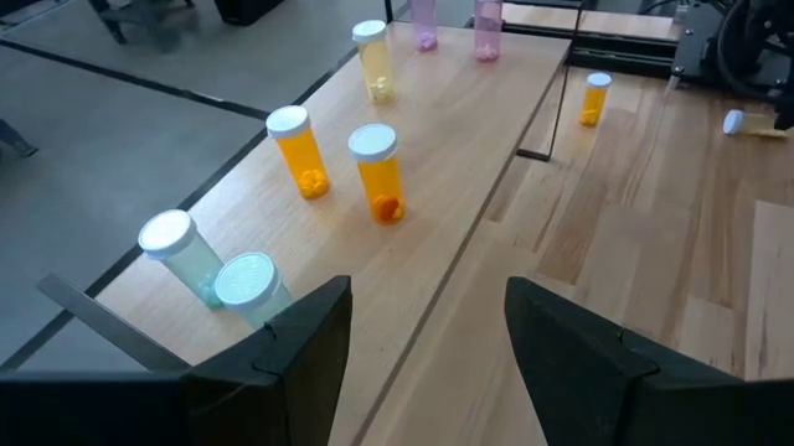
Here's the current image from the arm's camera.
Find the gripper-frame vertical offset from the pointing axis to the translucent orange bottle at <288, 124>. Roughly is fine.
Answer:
up 3 cm
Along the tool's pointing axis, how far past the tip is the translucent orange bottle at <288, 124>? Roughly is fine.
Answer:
approx. 15 cm
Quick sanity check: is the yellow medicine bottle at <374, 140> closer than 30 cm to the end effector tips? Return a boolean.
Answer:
true
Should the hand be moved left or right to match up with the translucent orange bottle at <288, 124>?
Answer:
left
